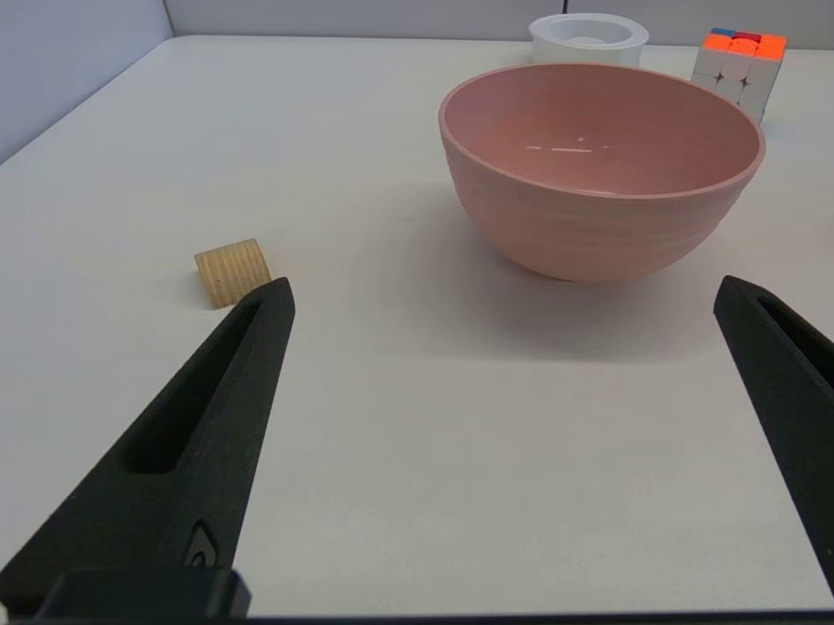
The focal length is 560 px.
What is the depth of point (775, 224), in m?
0.330
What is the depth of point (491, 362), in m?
0.245
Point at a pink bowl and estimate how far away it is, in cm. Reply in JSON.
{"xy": [605, 154], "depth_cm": 32.4}
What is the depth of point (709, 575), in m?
0.176
